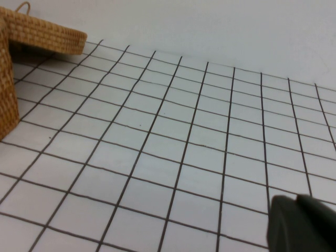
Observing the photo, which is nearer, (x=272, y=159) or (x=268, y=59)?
(x=272, y=159)

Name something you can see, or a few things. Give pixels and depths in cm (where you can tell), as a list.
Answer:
- basket (6, 89)
- lid (47, 34): 39.3 cm

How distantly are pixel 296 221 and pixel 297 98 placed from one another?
0.478 metres

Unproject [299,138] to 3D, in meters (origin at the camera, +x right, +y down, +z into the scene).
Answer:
(0.191, 0.012, 0.447)

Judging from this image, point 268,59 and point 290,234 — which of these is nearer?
point 290,234

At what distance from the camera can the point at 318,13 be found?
49.3 cm

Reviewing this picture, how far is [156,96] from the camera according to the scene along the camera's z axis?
469 millimetres

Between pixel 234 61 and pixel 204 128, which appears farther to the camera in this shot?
pixel 234 61

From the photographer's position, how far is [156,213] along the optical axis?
1.023 feet

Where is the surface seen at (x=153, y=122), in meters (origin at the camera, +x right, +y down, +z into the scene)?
(-0.013, -0.010, 0.420)

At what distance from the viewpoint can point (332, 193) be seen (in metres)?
0.375

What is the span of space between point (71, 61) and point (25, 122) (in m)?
0.157

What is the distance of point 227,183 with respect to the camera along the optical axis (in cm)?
35.9

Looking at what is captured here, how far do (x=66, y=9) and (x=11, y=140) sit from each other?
11.43 inches

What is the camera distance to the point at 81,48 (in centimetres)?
47.2

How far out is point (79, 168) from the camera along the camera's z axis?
340mm

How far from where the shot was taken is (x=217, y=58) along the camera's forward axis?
56.4 centimetres

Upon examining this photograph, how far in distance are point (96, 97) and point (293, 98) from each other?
32.2 cm
